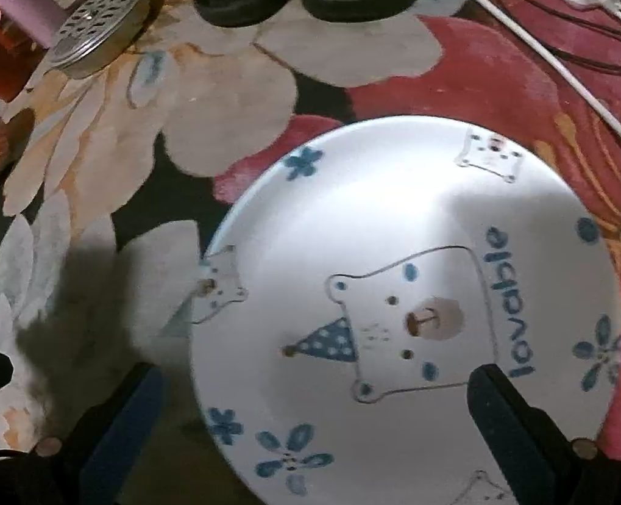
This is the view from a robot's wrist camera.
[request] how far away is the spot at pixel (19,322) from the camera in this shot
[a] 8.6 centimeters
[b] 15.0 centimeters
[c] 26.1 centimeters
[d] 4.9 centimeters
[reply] c
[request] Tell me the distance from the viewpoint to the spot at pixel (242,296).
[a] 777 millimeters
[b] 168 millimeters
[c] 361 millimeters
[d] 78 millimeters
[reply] b
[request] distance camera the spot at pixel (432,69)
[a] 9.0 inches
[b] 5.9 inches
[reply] a
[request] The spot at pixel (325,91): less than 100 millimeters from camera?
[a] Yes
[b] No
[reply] b
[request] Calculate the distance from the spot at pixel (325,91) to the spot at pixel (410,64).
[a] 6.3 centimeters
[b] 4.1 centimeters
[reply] a
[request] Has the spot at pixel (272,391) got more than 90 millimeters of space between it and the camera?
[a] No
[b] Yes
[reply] b
